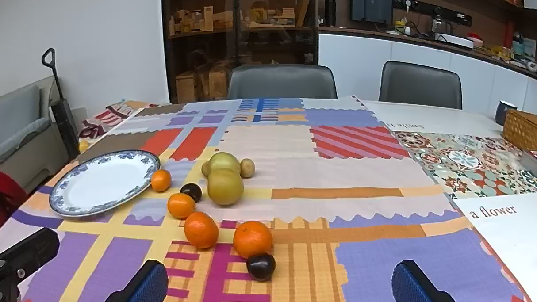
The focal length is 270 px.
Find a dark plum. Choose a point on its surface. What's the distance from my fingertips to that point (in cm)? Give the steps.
Where the fingertips would meet: pixel (282, 256), depth ≈ 12.9 cm
Dark plum: pixel (261, 266), depth ≈ 24.5 cm
Ahead = object depth − fingertip depth = 24.5 − 12.9 = 11.6 cm
Right of the fingertips ≈ -1.9 cm
Down from the fingertips ≈ 4.3 cm
Straight-line distance = √(ahead² + right² + down²) = √(11.6² + (-1.9)² + 4.3²) = 12.5 cm
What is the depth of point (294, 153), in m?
0.493
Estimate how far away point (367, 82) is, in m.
1.298
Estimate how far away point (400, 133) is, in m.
0.598
